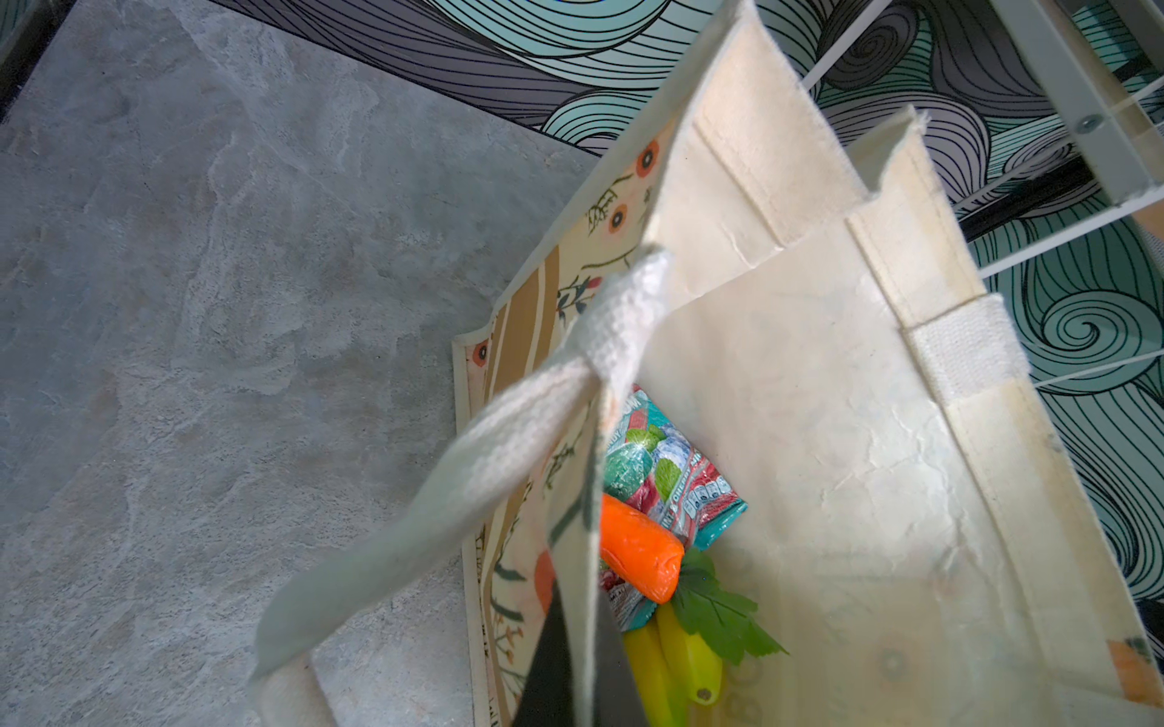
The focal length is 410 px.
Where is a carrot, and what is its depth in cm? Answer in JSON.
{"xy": [640, 549], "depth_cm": 24.2}
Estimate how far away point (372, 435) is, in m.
0.320
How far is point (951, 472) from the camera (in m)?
0.202
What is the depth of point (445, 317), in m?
0.378
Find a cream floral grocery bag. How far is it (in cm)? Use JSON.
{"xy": [749, 271], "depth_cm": 20.9}
